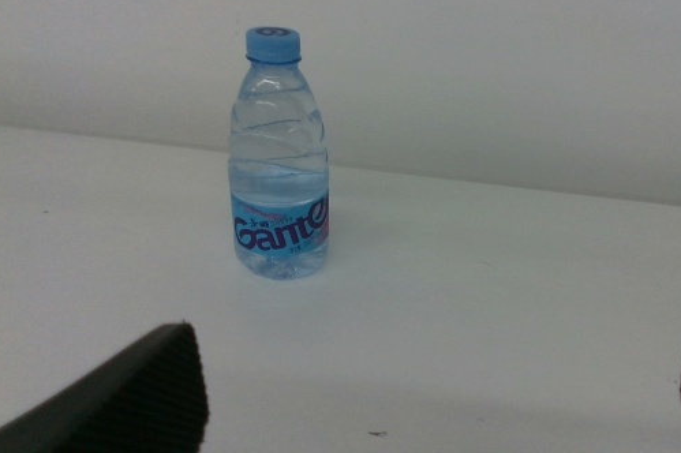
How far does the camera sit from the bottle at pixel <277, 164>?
About 38.4 centimetres.
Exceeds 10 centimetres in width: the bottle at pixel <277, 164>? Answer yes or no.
No.
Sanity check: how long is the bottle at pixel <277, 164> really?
About 16.3 centimetres.
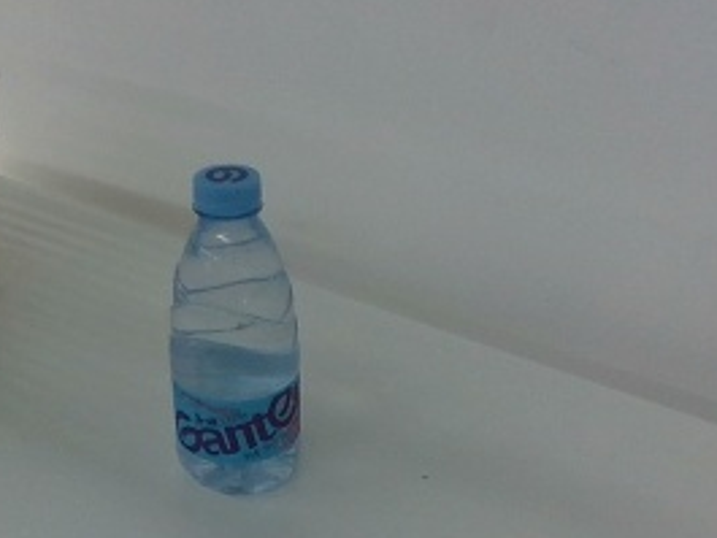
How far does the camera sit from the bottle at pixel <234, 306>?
About 58.0 centimetres.
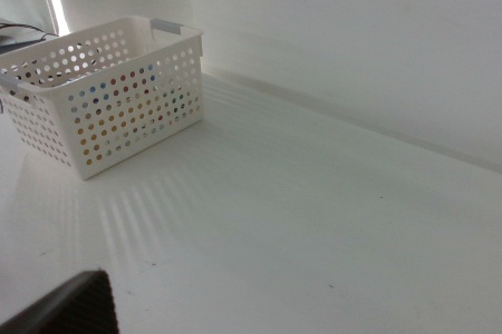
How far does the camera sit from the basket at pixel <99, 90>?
About 66.2 centimetres.
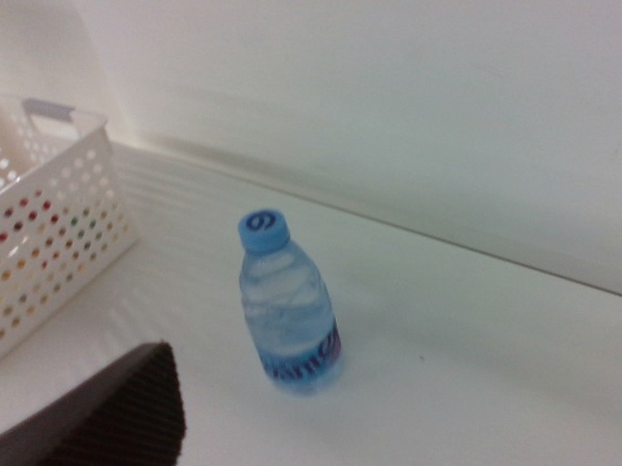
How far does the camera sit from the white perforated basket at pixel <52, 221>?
About 55.9 centimetres.
